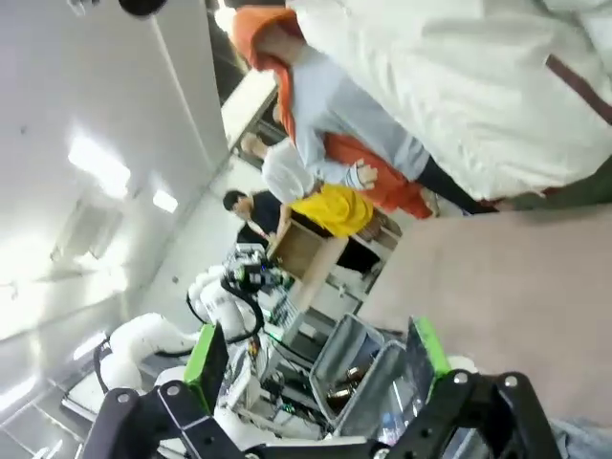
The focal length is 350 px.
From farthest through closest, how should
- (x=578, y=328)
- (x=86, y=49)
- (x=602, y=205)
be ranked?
(x=86, y=49), (x=602, y=205), (x=578, y=328)

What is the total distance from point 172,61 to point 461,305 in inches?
110.04

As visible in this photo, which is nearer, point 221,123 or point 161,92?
point 161,92

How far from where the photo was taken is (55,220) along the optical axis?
2.01 metres

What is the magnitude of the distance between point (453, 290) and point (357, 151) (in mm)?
630

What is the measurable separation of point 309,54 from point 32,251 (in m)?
2.19

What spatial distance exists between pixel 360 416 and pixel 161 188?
3568mm

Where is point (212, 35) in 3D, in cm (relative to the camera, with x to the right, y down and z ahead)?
(-92.1, -197.4, 292.2)

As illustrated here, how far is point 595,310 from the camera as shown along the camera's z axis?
0.33 metres

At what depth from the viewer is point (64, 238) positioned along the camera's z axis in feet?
7.26

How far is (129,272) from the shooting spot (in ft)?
12.17

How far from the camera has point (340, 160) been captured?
3.883 ft

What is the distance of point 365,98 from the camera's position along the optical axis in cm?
95.5

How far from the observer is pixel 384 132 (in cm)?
102.0

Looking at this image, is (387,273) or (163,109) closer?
(387,273)

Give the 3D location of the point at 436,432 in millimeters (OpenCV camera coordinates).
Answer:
(32, 48, 72)

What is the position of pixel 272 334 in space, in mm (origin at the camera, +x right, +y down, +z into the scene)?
(-234, 662, 2280)

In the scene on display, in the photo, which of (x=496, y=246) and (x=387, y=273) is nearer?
(x=496, y=246)

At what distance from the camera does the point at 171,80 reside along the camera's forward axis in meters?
2.61

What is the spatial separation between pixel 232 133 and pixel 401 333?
4.33 metres

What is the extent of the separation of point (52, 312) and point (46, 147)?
156.5cm

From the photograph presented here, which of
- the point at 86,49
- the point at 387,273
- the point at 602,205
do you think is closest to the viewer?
the point at 602,205

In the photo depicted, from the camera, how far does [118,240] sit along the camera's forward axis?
3.11 meters
